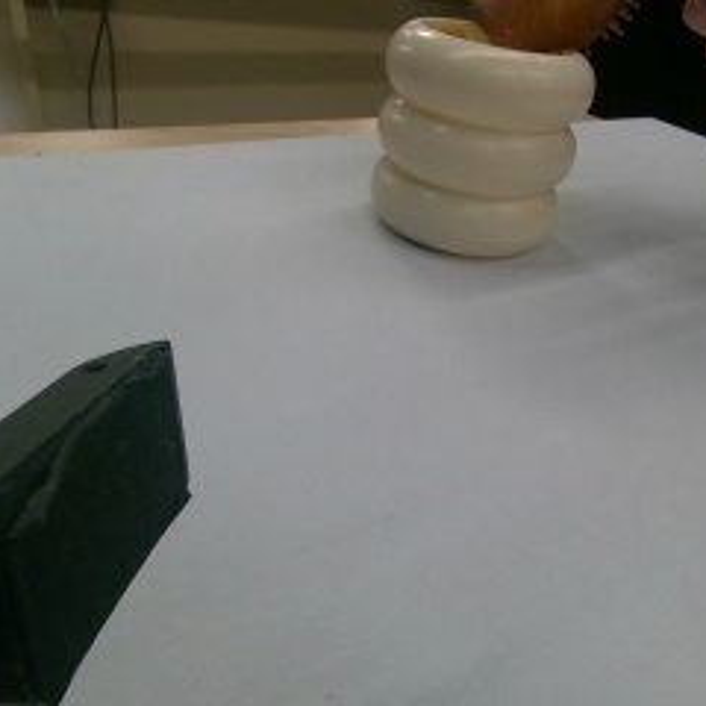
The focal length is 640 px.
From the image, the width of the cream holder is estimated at 98 millimetres.
